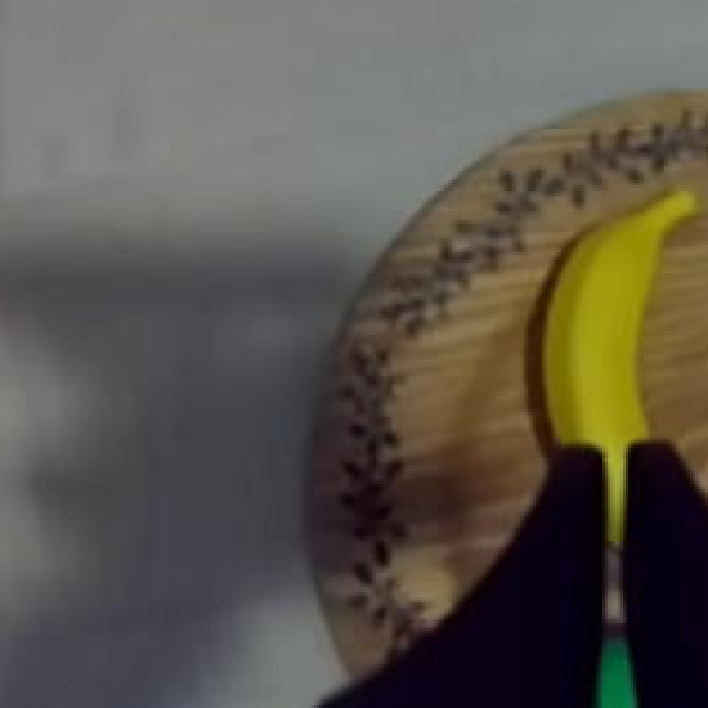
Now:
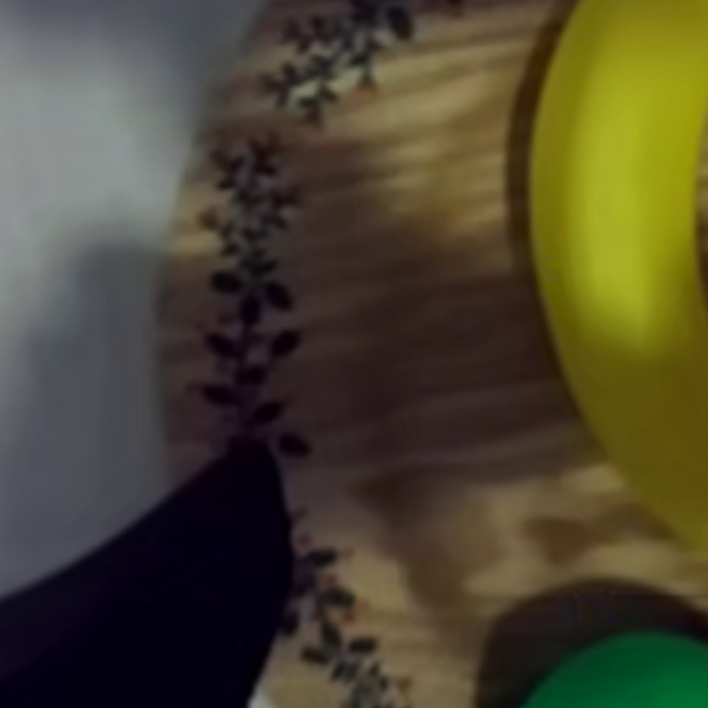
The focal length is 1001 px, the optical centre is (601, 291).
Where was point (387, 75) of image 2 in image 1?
[455, 310]
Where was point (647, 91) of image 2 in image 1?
[606, 309]
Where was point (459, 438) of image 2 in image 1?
[501, 528]
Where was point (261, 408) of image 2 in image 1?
[379, 509]
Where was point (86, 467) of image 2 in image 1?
[252, 557]
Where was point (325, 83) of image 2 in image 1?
[419, 313]
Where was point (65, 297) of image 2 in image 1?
[245, 444]
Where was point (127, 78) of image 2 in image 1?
[290, 309]
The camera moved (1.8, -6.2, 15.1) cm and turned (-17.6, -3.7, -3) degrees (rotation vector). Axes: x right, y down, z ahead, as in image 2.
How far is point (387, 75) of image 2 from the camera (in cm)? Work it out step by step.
Match in image 1: (455, 310)
Lens distortion: too large to triangulate
Depth ≈ 20.9 cm
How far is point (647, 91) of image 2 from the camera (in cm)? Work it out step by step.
Match in image 1: (606, 309)
Lens distortion: small
With the camera's turn undone = (606, 309) rotated by (17.6, 3.7, 3) degrees = (680, -5)
Shift in y = -5 − 91 = -96 px
Pixels from centre = -5 − 291 = -296 px
Depth = (focal length × move down − pixels from centre × move ahead) / shift = (1001 × (-6.2) − (-296) × 15.1) / (-96) = (-6206.2 − (-4469.6)) / (-96) = -1736.6 / (-96) = 18.1 cm
